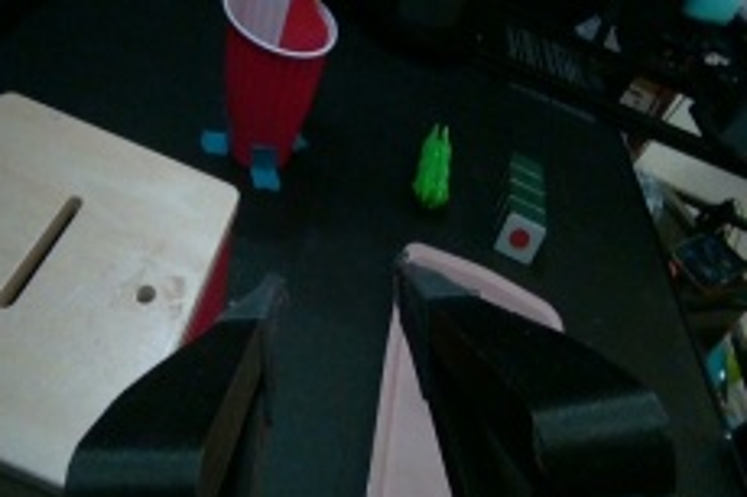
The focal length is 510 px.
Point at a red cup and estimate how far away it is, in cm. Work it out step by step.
Pixel: (271, 89)
Edges: (225, 69), (319, 69)
Size in pixels = 319 - 225 = 94 px
True size ≈ 8.0 cm
Distance from the camera = focal length · true size / size in pixels = 510 · 8.0 / 94 = 43.4 cm
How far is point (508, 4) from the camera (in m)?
0.913
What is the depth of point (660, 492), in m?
0.072
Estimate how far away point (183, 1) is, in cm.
62.5
